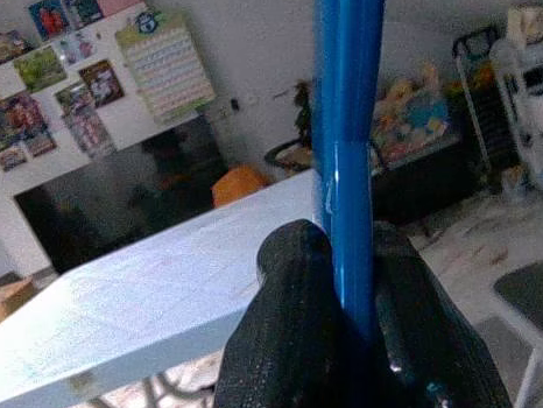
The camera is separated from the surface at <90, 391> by 577 millimeters.
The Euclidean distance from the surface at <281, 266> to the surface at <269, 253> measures 8 millimeters.
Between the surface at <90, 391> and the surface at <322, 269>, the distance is 594 millimeters.
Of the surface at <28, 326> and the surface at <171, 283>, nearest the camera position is the surface at <171, 283>.
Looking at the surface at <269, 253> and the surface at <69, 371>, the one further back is the surface at <69, 371>.
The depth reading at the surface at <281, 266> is 74 millimeters.
